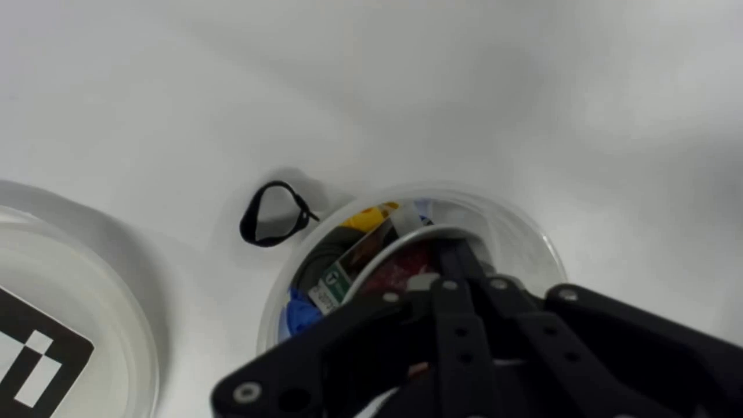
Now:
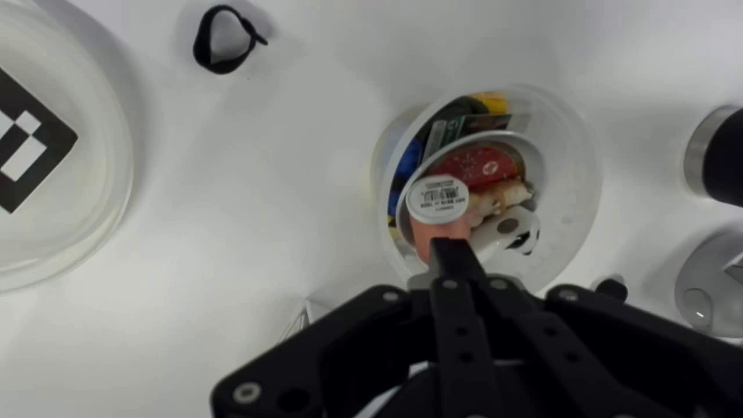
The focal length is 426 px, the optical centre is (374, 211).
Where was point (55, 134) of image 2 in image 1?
[69, 348]
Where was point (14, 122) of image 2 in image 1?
[24, 344]
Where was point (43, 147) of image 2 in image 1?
[58, 365]
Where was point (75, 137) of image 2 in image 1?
[91, 347]
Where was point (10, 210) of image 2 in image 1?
out of view
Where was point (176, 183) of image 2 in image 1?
[206, 362]
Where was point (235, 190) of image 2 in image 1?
hidden
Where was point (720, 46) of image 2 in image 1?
out of view
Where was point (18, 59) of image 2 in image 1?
[22, 278]
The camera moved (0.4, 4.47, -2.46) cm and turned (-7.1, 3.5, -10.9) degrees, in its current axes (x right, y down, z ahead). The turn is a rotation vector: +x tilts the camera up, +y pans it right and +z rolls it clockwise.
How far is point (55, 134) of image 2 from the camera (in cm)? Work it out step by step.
Match in image 1: (69, 348)
Lens distortion: small
Corrected for the turn = (69, 348) rotated by (7.1, -3.5, 10.9) degrees = (20, 234)
Disparity in y = 234 - 134 = 100 px
Pixels from centre = 234 - 211 = 23 px
Depth = (focal length × move down - pixels from centre × move ahead) / disparity = (426 × 4.47 - 23 × (-2.46)) / 100 = (1904.22 - (-56.58)) / 100 = 1960.8 / 100 = 19.6 cm
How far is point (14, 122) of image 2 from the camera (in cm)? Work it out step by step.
Match in image 1: (24, 344)
Lens distortion: small
Corrected for the turn = (24, 344) rotated by (7.1, -3.5, 10.9) degrees = (-28, 222)
Disparity in y = 222 - 122 = 100 px
Pixels from centre = 222 - 211 = 11 px
Depth = (focal length × move down - pixels from centre × move ahead) / disparity = (426 × 4.47 - 11 × (-2.46)) / 100 = (1904.22 - (-27.06)) / 100 = 1931.28 / 100 = 19.3 cm
